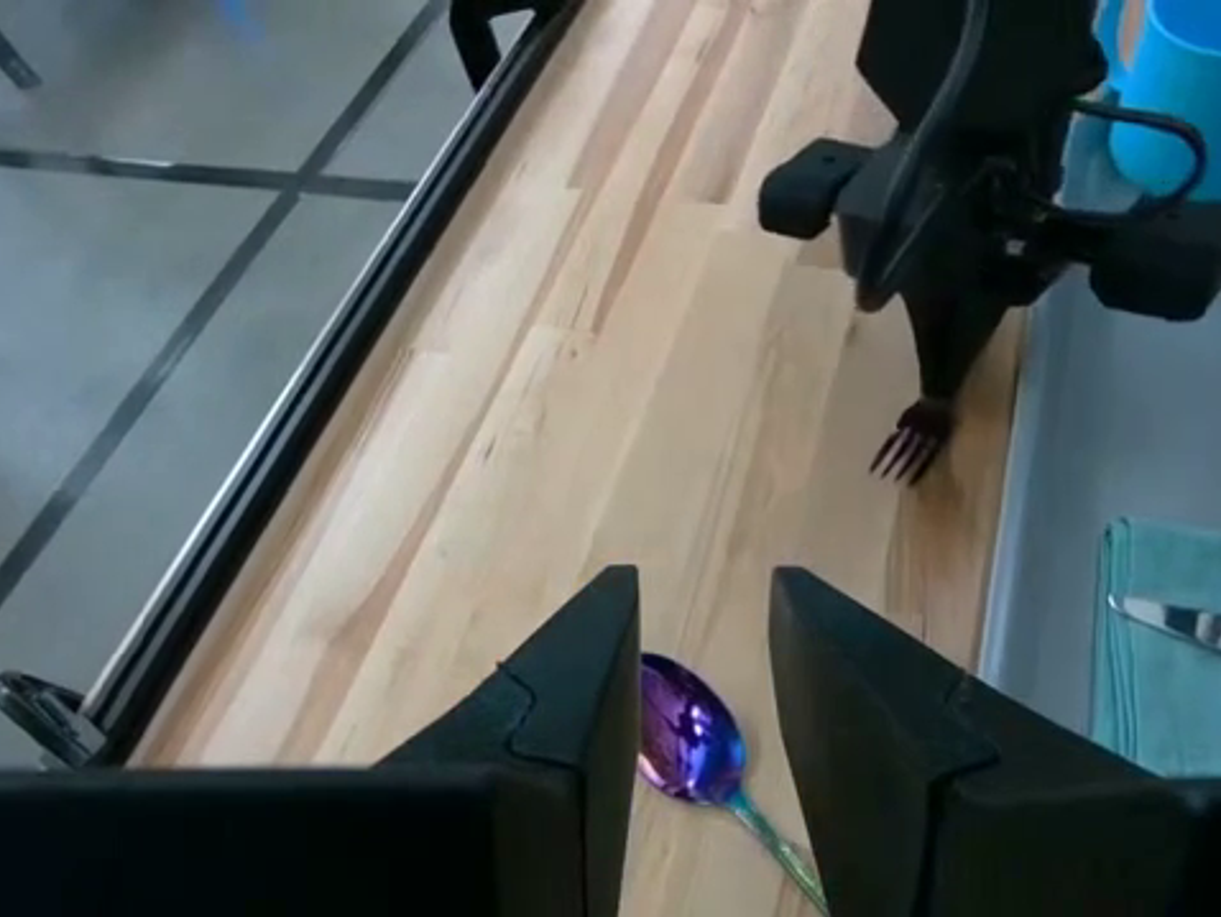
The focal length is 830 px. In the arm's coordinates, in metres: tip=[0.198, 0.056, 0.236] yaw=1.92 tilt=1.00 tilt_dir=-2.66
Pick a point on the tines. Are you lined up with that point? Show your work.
Tines: at (915, 448)
Where the gripper would land, going straight down: (807, 908)
Offset right in the picture ~ 0.073 m
Offset up in the picture ~ 0.191 m
Picture right, in the arm's axes = (cos(yaw), sin(yaw)) = (cos(1.92), sin(1.92)) = (-0.342, 0.940)
Picture up, in the arm's axes = (-sin(yaw), cos(yaw)) = (-0.940, -0.342)
Move = offset right * picture right + offset up * picture up = 0.073 * (-0.342, 0.940) + 0.191 * (-0.940, -0.342) = (-0.205, 0.003) m
Target = tip + move = (0.198, 0.056) + (-0.205, 0.003) = (-0.007, 0.059) m
Distance to move = sqrt((-0.205)**2 + 0.003**2) = 0.205 m
Lined up (within 0.02 m)? 0.205 >= 0.02, so no
